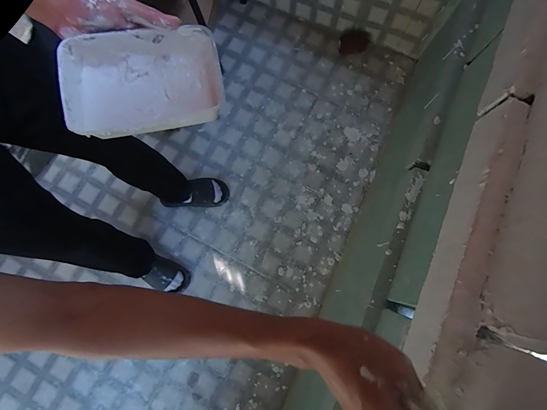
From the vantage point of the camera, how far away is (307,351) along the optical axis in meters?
0.274

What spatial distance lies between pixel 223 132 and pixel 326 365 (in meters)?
1.141

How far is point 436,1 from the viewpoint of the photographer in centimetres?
105.7

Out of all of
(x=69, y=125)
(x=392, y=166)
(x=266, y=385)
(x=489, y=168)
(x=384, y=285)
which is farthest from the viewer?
(x=392, y=166)

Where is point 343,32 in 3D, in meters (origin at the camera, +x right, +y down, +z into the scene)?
(0.311, -0.763, 1.318)

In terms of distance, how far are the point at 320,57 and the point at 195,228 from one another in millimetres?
940

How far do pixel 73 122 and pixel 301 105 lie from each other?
1112 millimetres

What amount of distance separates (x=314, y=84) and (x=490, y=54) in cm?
73.7

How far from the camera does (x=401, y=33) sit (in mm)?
1279

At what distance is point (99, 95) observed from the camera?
0.349 metres

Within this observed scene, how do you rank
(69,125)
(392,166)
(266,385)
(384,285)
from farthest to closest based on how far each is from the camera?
(392,166) → (266,385) → (384,285) → (69,125)

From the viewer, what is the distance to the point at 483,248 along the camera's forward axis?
0.381 meters

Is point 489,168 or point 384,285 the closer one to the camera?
point 489,168

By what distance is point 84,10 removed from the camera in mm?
314

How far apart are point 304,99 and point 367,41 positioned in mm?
369

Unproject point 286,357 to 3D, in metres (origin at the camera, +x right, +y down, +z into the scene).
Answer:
(0.012, 0.147, 0.286)

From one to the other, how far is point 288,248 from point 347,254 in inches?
9.30

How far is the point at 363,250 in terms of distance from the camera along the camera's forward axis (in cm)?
115.9

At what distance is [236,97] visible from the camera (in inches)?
51.63

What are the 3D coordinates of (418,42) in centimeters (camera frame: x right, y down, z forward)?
(61.4, -68.5, 125.6)

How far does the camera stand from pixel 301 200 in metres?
1.234

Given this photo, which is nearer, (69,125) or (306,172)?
(69,125)

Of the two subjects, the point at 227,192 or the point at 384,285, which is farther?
the point at 227,192
